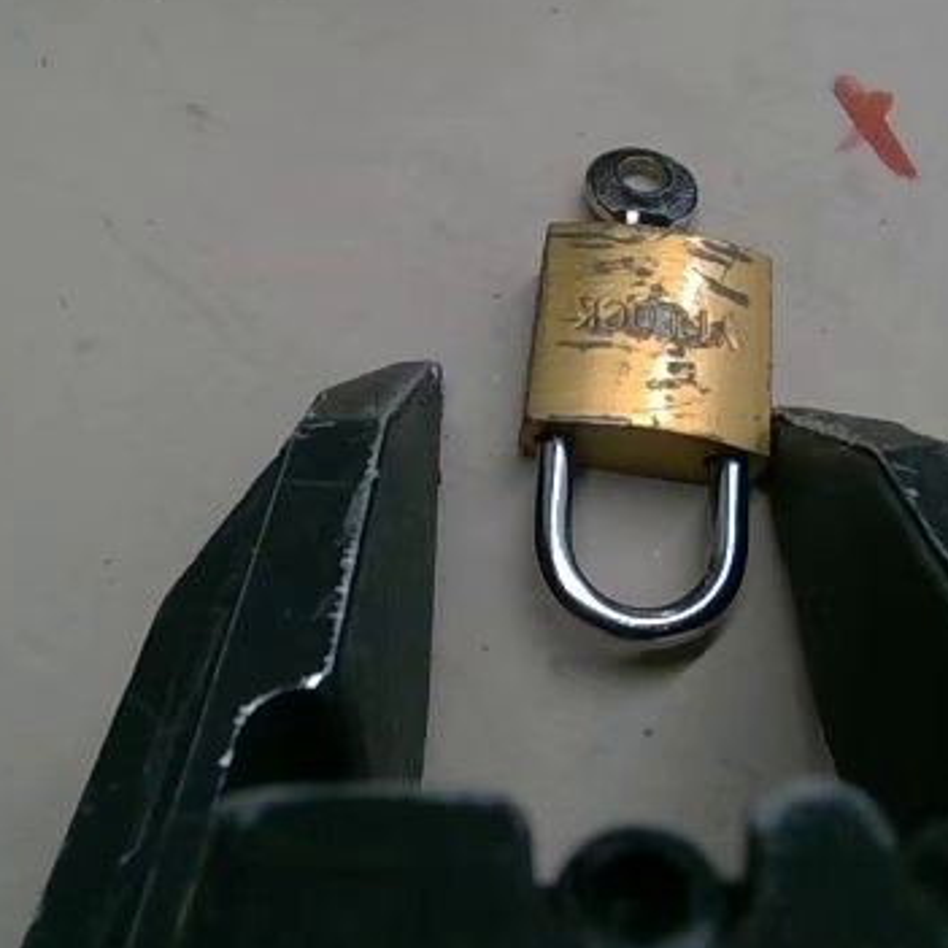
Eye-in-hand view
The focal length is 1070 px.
The physical width of the small boxy brass padlock comes out to 23 millimeters.
